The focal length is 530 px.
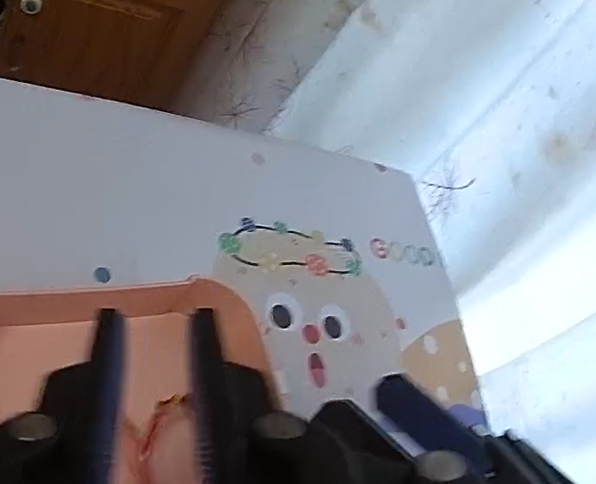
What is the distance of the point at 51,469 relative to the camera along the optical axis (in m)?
0.074

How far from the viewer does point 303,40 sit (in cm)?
63.2

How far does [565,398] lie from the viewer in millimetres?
381

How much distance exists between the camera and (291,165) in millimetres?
461

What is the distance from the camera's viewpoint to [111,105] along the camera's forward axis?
378mm

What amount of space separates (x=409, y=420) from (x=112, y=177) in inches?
9.95

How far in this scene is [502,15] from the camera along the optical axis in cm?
47.3

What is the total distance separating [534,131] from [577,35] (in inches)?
3.67

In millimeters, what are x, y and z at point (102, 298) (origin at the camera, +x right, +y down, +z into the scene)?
(-100, 30, 260)

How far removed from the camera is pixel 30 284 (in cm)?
27.6

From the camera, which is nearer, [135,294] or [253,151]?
[135,294]

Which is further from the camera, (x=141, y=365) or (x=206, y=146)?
(x=206, y=146)

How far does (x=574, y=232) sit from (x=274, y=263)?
255mm

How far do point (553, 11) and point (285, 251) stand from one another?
34.1 cm

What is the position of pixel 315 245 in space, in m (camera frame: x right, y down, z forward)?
(0.014, 0.003, 0.429)

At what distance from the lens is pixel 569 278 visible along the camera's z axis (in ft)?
1.328

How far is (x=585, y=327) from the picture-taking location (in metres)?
0.378

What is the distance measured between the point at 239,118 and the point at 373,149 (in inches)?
9.36

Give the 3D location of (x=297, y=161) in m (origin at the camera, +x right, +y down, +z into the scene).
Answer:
(0.000, -0.071, 0.469)

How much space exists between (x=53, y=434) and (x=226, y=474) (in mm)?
29

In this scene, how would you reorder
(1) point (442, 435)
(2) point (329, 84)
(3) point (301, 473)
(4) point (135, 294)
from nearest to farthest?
(3) point (301, 473), (1) point (442, 435), (4) point (135, 294), (2) point (329, 84)

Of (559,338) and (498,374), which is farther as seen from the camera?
(498,374)

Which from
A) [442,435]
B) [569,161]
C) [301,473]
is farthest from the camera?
[569,161]
